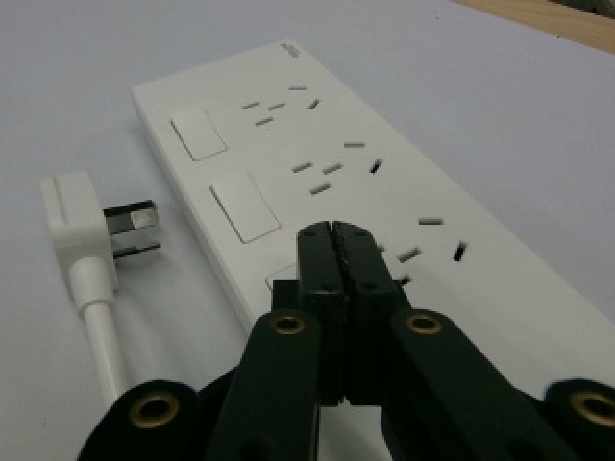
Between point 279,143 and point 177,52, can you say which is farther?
point 177,52

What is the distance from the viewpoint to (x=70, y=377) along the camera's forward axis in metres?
0.130

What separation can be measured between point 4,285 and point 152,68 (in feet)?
0.489

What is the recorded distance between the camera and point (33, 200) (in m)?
0.177

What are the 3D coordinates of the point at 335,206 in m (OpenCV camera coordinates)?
(0.009, -0.008, 0.141)

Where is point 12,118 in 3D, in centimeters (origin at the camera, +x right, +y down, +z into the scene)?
(-15.6, -5.9, 21.4)

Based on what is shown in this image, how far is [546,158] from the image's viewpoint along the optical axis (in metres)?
0.190

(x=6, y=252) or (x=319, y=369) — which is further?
(x=6, y=252)

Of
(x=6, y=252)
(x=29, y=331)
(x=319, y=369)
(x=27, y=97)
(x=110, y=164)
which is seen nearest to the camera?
(x=319, y=369)

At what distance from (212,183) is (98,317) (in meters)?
0.057

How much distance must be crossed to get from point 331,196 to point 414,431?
89mm

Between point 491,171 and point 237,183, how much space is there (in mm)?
112

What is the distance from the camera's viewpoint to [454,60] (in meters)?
0.241

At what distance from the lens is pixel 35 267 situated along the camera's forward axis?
0.510ft

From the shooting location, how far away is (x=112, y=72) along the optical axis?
240 millimetres

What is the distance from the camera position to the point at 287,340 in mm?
67

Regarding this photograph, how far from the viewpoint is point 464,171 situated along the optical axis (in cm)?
18.5
